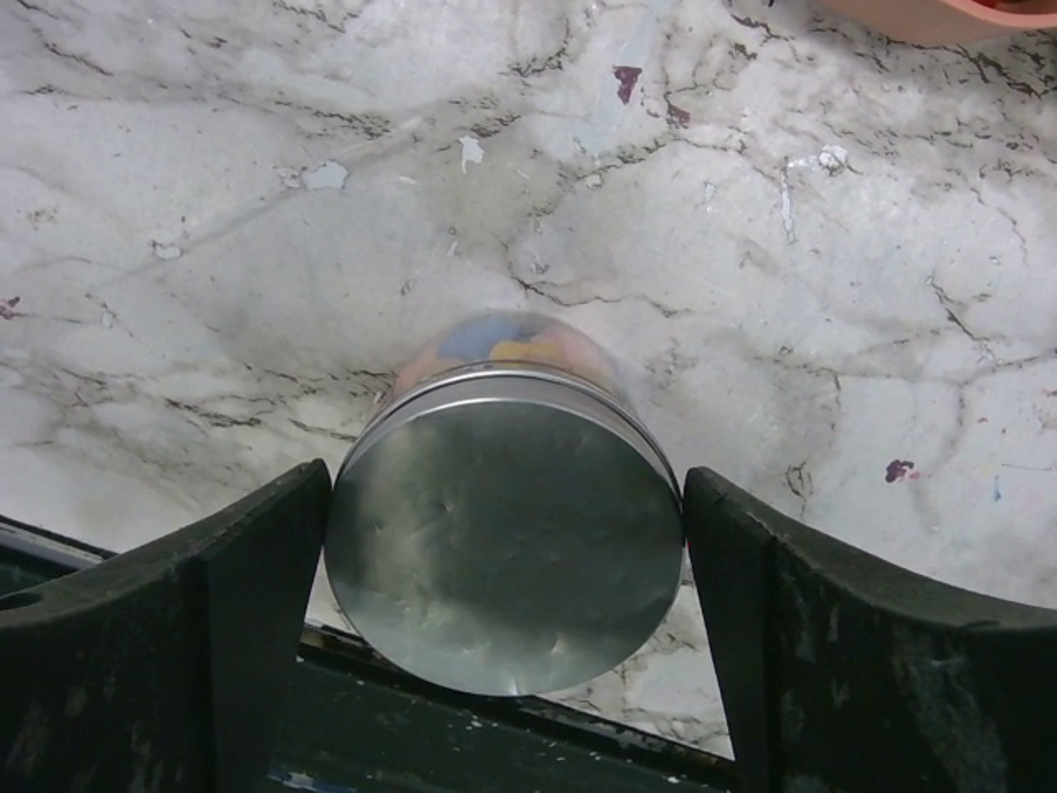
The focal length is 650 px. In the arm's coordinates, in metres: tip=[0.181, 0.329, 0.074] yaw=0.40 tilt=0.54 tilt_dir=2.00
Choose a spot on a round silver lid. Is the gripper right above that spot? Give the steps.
Round silver lid: pixel (504, 532)
Going straight down, the gripper lands at: (508, 486)
Error right in the image ≈ 0.000 m
Error up in the image ≈ -0.008 m
Image right, in the arm's axes = (cos(yaw), sin(yaw)) = (cos(0.40), sin(0.40)) = (0.921, 0.389)
Image up, in the arm's axes = (-sin(yaw), cos(yaw)) = (-0.389, 0.921)
Move = error right * image right + error up * image up = 0.000 * (0.921, 0.389) + (-0.008) * (-0.389, 0.921) = (0.003, -0.007) m
New position = tip + move = (0.181, 0.329) + (0.003, -0.007) = (0.184, 0.322) m
Length of the move = sqrt(0.003^2 + (-0.007)^2) = 0.008 m
Lined up (within 0.02 m)? 0.008 < 0.02, so yes
